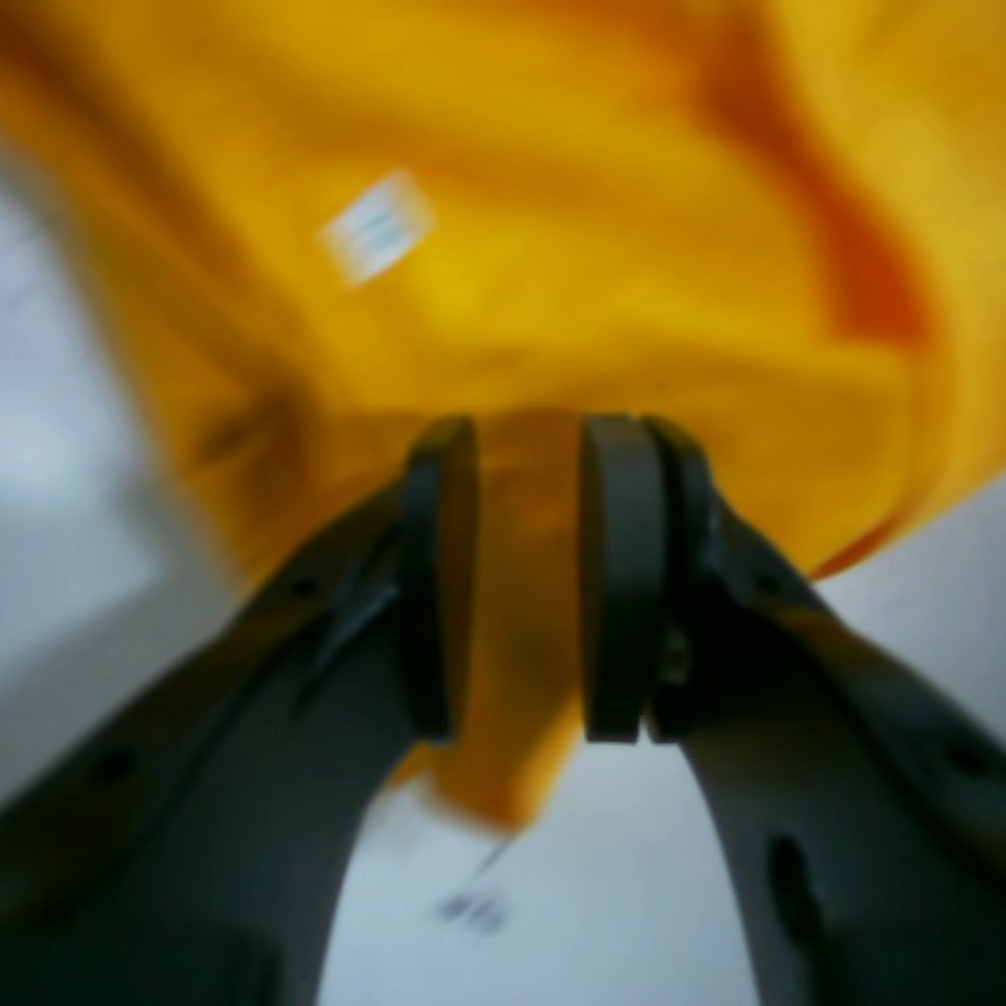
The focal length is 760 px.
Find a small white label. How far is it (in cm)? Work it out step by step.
Location: (373, 225)
Opposite edges: (336, 259), (424, 195)
Span in the image = sqrt((424 - 336)^2 + (259 - 195)^2) = 109 px
Actual span: about 2.0 cm
Depth = focal length * actual span / span in the image = 760 * 2.0 / 109 = 13.9 cm
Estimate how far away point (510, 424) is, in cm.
14.1
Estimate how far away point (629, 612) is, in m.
0.089
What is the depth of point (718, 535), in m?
0.092
